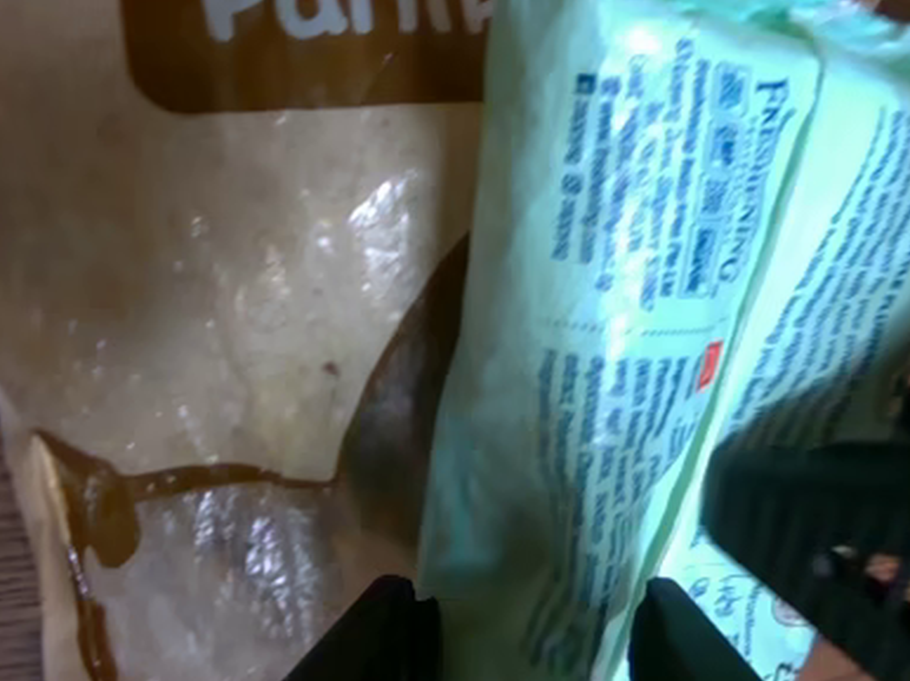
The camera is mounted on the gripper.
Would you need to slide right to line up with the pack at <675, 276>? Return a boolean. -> True
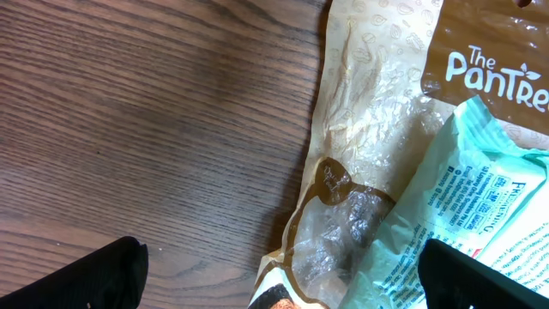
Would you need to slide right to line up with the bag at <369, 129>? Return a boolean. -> True
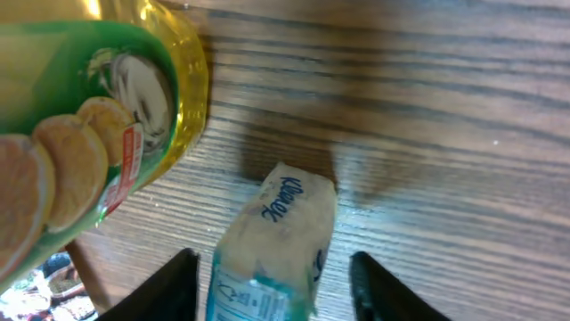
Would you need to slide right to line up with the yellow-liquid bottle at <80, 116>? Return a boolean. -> False
